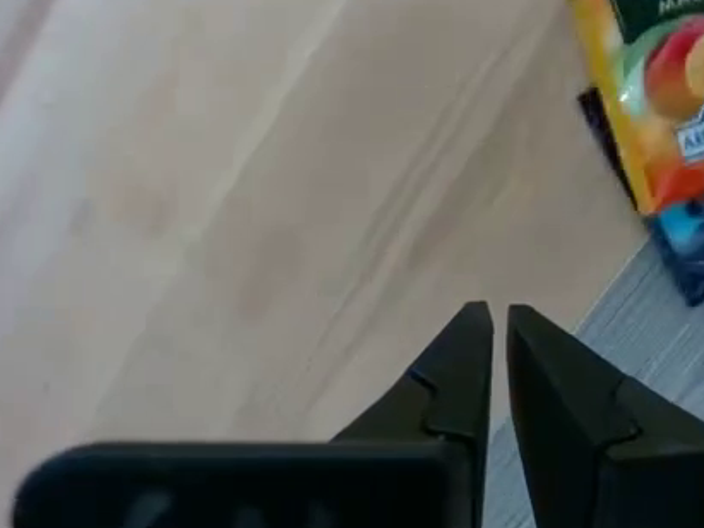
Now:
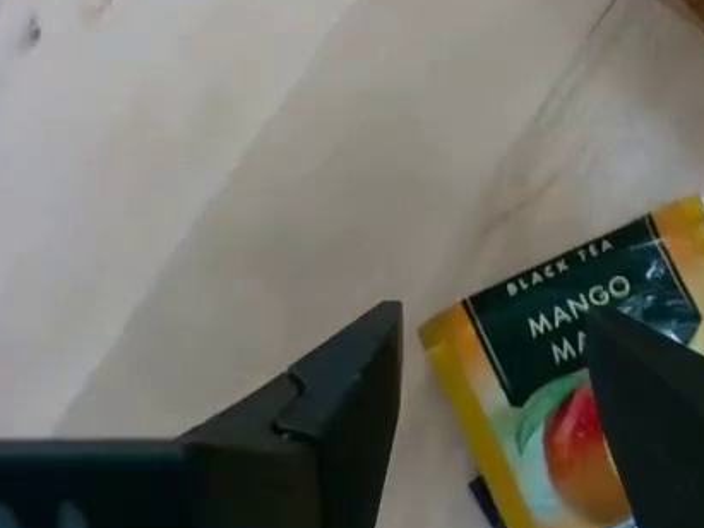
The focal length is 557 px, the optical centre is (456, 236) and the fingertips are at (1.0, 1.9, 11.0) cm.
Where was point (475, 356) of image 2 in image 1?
[603, 9]
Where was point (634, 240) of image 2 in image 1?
out of view
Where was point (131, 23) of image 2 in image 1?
out of view
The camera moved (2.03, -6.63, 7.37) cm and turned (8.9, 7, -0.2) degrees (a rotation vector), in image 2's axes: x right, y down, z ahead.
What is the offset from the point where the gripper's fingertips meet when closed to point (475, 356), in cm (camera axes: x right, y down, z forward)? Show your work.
Match in image 1: (603, 9)
Lens distortion: small
With the camera's turn undone = (603, 9) rotated by (-8.9, -7, 0.2) degrees = (527, 109)
Parallax in y = 109 - 356 = -247 px
Pixels from centre = 109 - 236 = -127 px
Depth = (focal length * move down - pixels from centre * move ahead) / parallax = (557 * (-6.63) - (-127) * 7.37) / (-247) = (-3692.91 - (-935.99)) / (-247) = -2756.92 / (-247) = 11.2 cm
Right of the camera = (x - centre x) * depth / focal length = (475 - 456) * 11.2 / 557 = 0.4 cm
Down from the camera = (y - centre y) * depth / focal length = (356 - 236) * 11.2 / 557 = 2.4 cm
Offset = (right, down, depth) - fingertips = (0.4, 2.4, 11.2) - (1.0, 1.9, 11.0) = (-0.6, 0.5, 0.2) cm
Is that point where the fingertips would close? yes
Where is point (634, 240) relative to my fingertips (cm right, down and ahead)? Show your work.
Match in image 1: out of view, so can't triangulate
Estimated depth ~ 11.3 cm
Right of the camera = (x - centre x) * depth / focal length = (634 - 456) * 11.3 / 557 = 3.6 cm
Down from the camera = (y - centre y) * depth / focal length = (240 - 236) * 11.3 / 557 = 0.1 cm
Offset = (right, down, depth) - fingertips = (3.6, 0.1, 11.3) - (1.0, 1.9, 11.0) = (2.6, -1.8, 0.3) cm
Is that point where the fingertips would close? maybe
